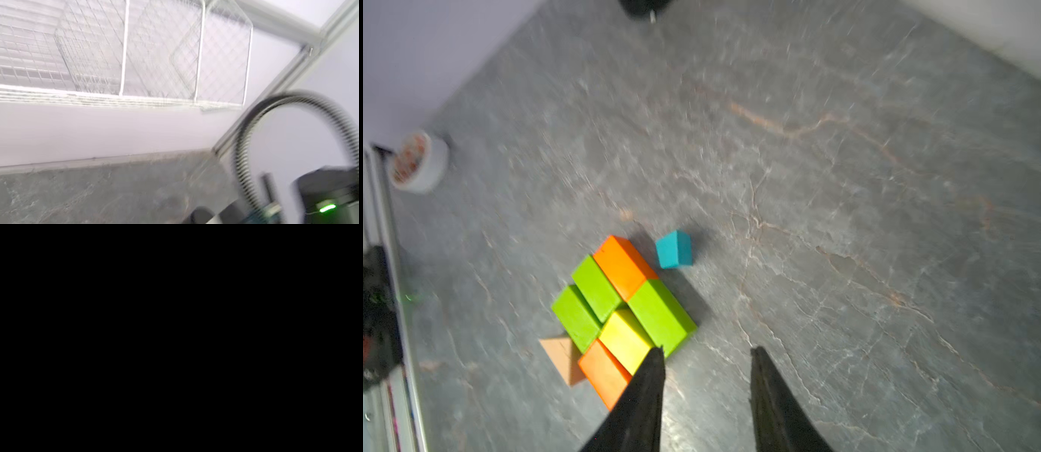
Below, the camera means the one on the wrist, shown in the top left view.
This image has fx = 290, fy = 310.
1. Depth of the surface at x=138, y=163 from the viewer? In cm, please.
69.1 cm
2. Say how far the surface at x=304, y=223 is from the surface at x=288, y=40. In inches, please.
21.1 in
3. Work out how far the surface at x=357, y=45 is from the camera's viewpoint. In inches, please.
30.6 in
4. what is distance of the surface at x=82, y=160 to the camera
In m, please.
0.592 m
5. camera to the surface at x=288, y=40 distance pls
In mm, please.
757 mm
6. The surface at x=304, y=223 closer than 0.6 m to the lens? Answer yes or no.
Yes
